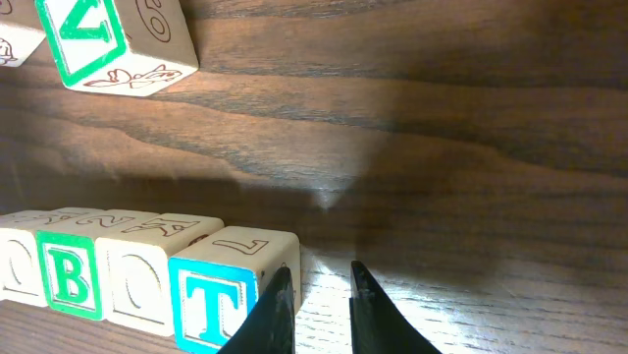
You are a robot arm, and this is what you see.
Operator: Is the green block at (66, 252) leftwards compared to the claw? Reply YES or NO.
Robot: YES
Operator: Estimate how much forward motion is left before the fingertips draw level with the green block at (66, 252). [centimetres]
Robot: 1.5 centimetres
